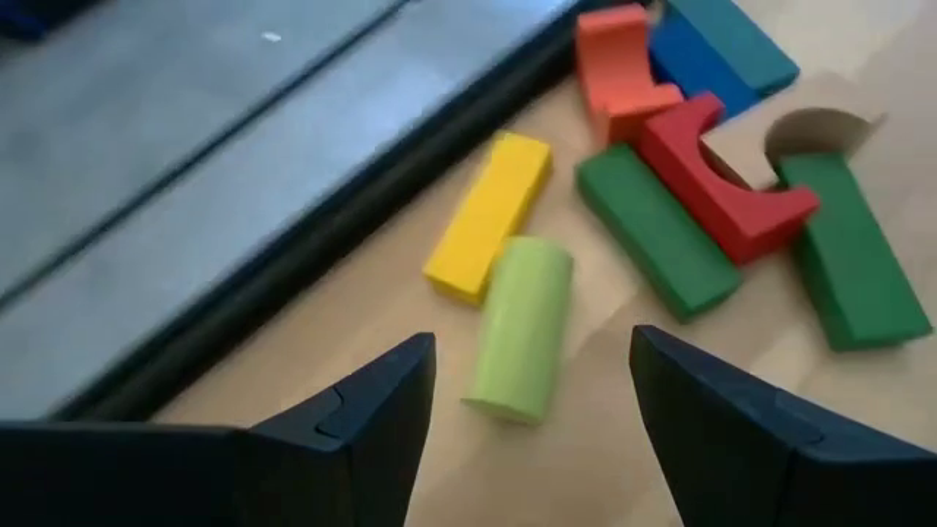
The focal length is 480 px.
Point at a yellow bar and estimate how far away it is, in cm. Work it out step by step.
Pixel: (486, 214)
Endpoints: (447, 295), (532, 138)
Apparent span = √((532 - 447)² + (295 - 138)²) = 179 px
Actual span ≈ 7.8 cm
Distance = focal length × actual span / apparent span = 480 × 7.8 / 179 = 20.9 cm
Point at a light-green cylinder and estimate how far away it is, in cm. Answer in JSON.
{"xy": [520, 330], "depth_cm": 16.0}
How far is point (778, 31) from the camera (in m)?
0.231
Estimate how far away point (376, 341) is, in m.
0.195
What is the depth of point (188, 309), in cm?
20.0
